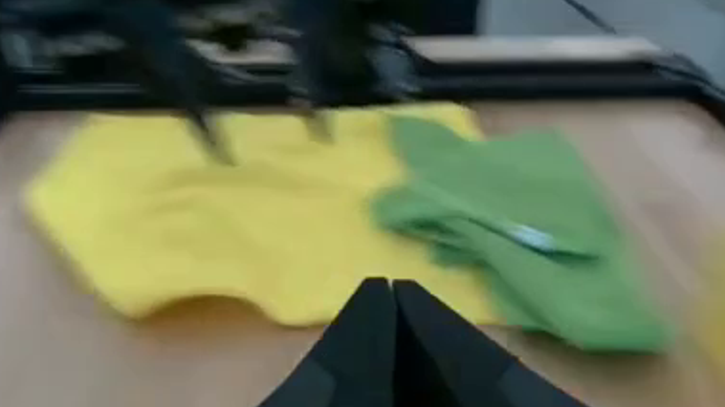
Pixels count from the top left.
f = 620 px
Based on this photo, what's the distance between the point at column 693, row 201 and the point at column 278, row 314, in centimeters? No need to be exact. About 35 cm
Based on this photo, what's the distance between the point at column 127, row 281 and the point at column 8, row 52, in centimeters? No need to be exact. About 35 cm
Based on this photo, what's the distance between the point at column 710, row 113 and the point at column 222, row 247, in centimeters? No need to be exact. About 50 cm
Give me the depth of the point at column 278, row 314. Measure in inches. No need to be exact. About 15 in
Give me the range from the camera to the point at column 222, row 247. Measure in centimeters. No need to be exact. About 43 cm
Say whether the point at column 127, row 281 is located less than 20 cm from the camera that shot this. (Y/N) N
